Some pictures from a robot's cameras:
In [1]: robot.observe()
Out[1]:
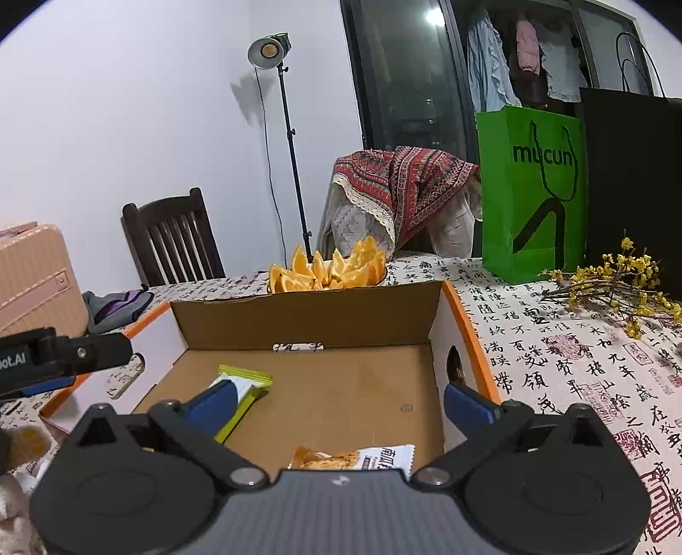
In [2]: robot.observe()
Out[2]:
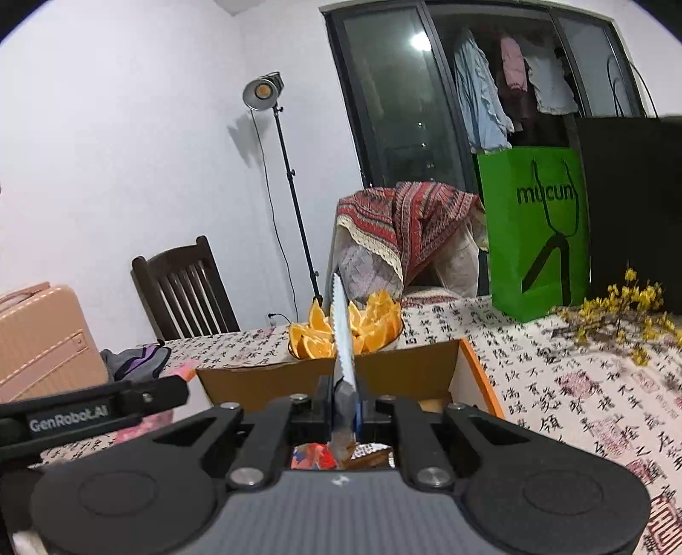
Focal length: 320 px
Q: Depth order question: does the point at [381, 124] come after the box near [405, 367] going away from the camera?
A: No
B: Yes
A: B
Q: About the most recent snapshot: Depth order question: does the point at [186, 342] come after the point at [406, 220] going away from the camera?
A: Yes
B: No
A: B
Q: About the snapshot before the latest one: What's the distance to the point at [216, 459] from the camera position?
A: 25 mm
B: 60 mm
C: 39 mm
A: B
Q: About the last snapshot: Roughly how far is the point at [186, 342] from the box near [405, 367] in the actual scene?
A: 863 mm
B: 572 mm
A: B
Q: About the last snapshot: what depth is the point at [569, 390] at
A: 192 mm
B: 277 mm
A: B
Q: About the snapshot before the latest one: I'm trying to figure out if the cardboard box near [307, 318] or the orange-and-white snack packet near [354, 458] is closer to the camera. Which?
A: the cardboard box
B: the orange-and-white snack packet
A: B
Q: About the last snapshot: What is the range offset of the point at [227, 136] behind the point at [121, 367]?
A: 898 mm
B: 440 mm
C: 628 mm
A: A
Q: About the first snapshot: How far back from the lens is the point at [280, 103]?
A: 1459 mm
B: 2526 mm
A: A
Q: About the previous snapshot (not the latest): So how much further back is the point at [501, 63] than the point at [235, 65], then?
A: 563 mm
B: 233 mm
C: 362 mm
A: C
